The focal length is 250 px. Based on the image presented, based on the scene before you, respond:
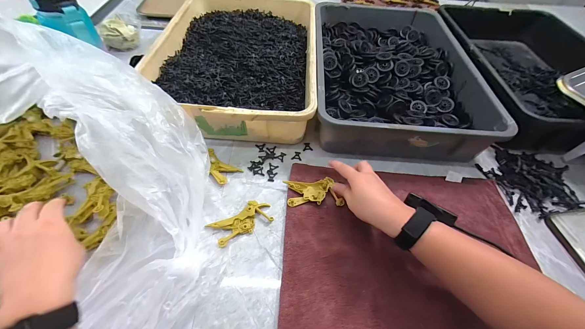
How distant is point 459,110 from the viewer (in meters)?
0.58

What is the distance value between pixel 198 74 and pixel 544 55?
3.140ft

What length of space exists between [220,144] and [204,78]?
14.4 centimetres

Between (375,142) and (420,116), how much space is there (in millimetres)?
140

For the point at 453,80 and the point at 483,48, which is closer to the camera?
the point at 453,80

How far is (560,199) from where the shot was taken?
1.534ft

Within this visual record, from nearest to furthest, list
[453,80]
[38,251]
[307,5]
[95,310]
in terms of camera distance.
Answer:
[38,251] < [95,310] < [453,80] < [307,5]

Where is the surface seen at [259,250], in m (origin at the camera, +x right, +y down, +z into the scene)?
(-0.052, 0.134, 0.385)

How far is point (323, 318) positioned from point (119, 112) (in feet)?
1.30

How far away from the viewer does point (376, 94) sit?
0.56m

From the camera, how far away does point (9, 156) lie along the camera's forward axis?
0.42 m

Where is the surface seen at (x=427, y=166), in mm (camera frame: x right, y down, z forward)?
(278, 5, 505)

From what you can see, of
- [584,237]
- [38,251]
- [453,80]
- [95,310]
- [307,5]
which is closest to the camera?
[38,251]

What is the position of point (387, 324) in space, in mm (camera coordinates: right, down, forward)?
(127, 214, 329)

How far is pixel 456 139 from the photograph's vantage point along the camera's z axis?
1.493ft

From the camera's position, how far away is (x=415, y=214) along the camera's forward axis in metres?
0.32

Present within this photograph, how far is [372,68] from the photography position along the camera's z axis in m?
0.58

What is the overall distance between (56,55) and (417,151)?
0.61m

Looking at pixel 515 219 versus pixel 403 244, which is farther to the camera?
pixel 515 219

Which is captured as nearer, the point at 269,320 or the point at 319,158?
the point at 269,320

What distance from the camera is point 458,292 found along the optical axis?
0.30 metres

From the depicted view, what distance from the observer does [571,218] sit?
449 mm

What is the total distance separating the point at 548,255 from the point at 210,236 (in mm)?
554
